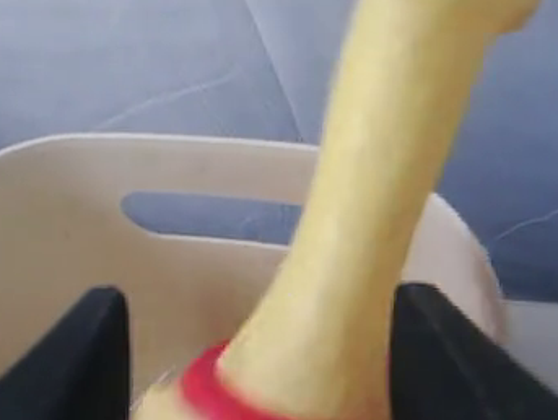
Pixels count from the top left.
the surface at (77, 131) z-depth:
22.1 inches.
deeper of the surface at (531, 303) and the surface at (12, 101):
The surface at (12, 101).
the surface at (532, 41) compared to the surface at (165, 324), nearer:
The surface at (165, 324).
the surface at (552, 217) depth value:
19.7 inches.
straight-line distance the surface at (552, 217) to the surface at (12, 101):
14.4 inches.
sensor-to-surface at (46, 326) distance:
11.2 inches.
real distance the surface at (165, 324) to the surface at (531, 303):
5.8 inches.
